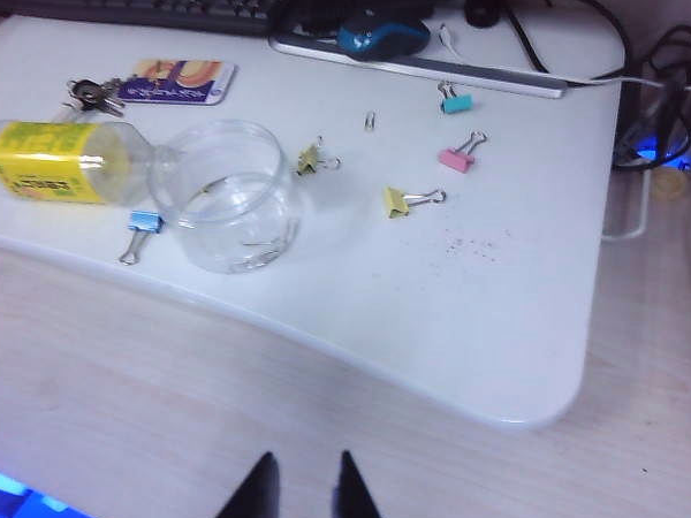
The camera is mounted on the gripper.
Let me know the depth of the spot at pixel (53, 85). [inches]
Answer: It's 22.6 inches away.
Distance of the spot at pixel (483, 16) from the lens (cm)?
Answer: I'd say 55.4 centimeters.
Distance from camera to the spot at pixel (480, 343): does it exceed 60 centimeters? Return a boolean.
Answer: false
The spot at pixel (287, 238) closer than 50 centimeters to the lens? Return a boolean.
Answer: true
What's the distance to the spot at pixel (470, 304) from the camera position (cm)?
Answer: 36.0 centimeters, roughly.
